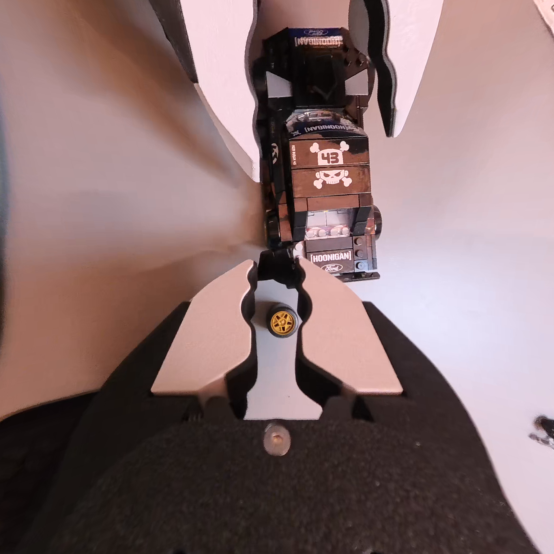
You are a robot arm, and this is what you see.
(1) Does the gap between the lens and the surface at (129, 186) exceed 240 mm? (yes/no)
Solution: No
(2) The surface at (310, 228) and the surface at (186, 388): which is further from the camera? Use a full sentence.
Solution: Checking the surface at (310, 228) against the surface at (186, 388), the farther from the camera turns out to be the surface at (310, 228).
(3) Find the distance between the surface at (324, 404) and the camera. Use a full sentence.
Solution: The image puts the surface at (324, 404) at a depth of 73 mm.
